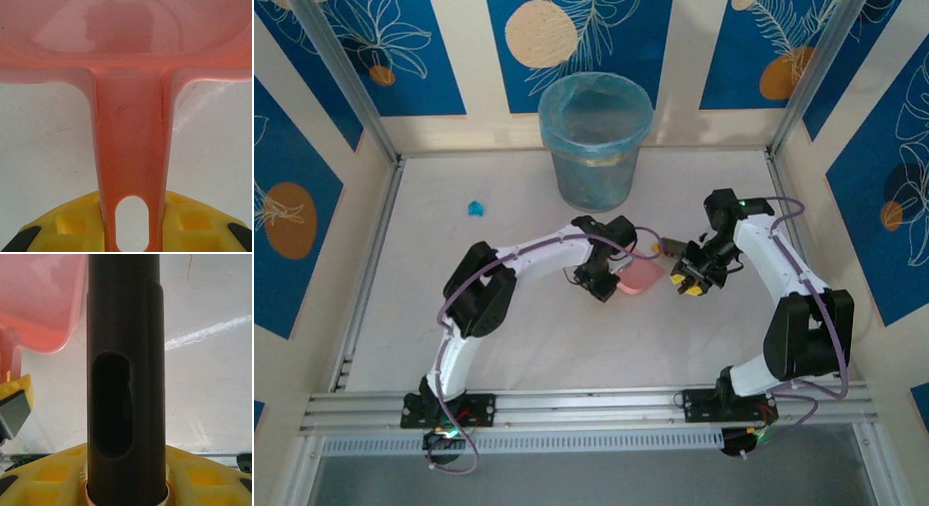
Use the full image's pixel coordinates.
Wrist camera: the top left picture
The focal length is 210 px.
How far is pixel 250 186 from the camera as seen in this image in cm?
13.2

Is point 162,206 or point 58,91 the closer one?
point 162,206

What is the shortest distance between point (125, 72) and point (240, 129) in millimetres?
82

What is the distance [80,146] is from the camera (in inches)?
4.47

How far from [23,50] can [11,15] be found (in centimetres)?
1.4

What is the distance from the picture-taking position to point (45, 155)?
11.5 cm

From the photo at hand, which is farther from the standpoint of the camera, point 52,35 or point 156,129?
point 52,35

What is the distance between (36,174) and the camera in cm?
11.9

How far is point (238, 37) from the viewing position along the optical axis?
0.091 meters

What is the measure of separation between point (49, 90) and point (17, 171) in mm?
52

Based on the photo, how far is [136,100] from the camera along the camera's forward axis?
67 mm

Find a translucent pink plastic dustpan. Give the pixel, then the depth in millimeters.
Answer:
(131, 31), 91 millimeters

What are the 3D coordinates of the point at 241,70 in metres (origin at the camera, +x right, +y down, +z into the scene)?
(0.035, -0.017, 0.062)

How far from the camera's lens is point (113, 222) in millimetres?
71

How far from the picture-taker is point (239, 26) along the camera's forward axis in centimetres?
9.0

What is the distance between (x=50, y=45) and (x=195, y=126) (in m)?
0.082

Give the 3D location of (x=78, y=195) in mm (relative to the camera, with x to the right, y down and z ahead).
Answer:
(-29, 43, 127)
